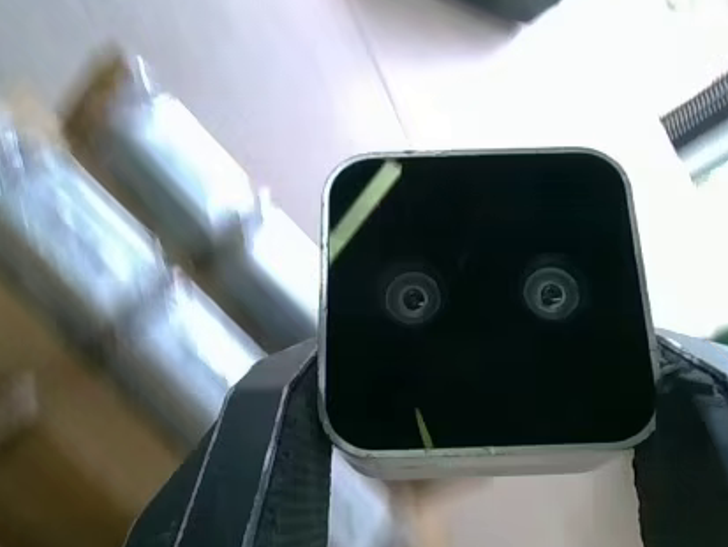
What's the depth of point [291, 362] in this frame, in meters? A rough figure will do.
0.09
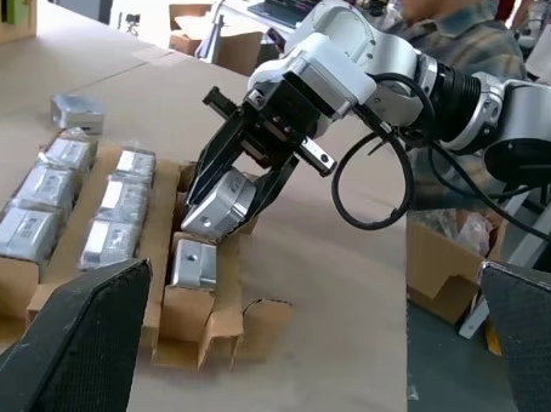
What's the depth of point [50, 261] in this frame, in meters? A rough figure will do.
0.24
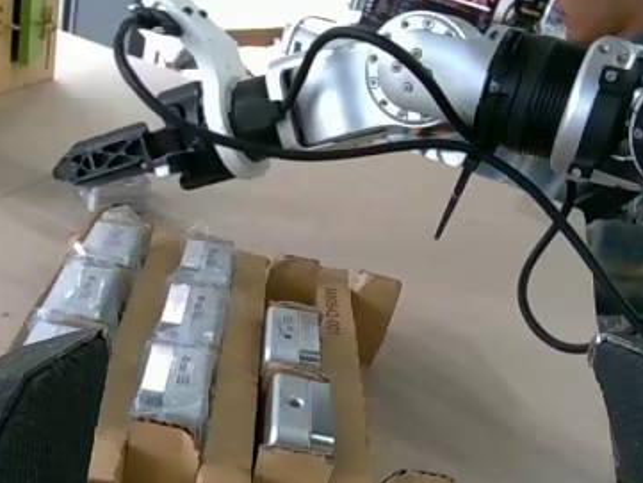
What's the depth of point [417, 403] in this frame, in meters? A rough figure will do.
0.34
